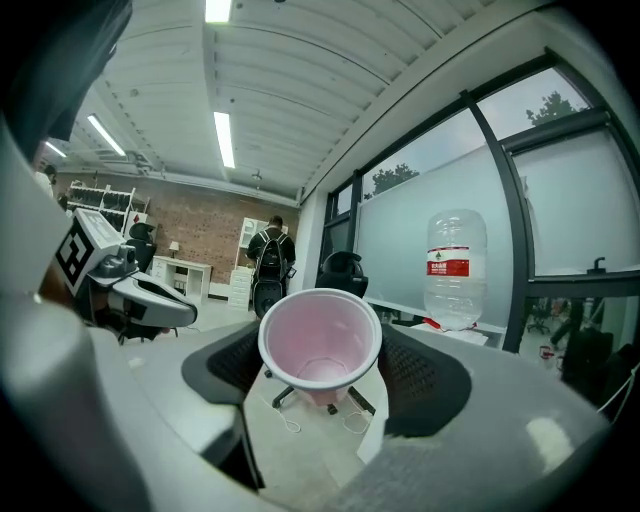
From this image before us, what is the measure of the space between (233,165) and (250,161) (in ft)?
1.546

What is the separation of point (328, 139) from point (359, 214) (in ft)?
3.771

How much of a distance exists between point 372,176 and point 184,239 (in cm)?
366.8

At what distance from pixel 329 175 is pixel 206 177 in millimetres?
2704

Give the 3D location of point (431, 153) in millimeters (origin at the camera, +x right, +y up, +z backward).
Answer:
(979, 881, -1008)

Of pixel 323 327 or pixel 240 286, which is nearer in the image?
pixel 323 327

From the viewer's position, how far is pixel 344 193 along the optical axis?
2470mm

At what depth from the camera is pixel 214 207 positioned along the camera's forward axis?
110.15 inches

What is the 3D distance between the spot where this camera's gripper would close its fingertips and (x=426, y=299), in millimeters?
597

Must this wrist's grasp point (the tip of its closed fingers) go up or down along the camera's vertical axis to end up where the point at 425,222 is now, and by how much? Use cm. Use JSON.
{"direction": "up", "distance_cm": 30.0}

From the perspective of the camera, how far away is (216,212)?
282.1 centimetres

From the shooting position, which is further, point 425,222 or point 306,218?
point 306,218

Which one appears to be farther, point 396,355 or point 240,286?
point 240,286

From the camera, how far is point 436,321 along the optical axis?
1.434 feet

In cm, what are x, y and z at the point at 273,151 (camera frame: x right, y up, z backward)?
(-75.3, 165.2, -212.2)

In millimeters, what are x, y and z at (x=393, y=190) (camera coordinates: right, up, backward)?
(761, 656, -1416)

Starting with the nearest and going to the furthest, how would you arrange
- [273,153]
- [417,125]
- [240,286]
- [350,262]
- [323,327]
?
[323,327], [350,262], [417,125], [273,153], [240,286]

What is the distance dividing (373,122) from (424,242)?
1328 millimetres

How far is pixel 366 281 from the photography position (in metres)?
1.030

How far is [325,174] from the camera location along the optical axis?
233.6 centimetres

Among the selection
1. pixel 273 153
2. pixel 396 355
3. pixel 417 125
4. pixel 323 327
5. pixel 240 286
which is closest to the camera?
pixel 396 355

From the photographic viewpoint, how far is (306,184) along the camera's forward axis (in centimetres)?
304.4

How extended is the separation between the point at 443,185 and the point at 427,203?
0.191m

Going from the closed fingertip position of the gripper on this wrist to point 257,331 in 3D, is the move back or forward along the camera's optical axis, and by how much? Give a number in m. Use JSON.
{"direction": "back", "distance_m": 0.032}

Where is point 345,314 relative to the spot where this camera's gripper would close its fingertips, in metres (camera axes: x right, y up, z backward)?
(0.024, 0.012, 0.011)

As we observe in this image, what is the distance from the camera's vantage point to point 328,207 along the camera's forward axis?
2.779m

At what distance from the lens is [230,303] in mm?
2451
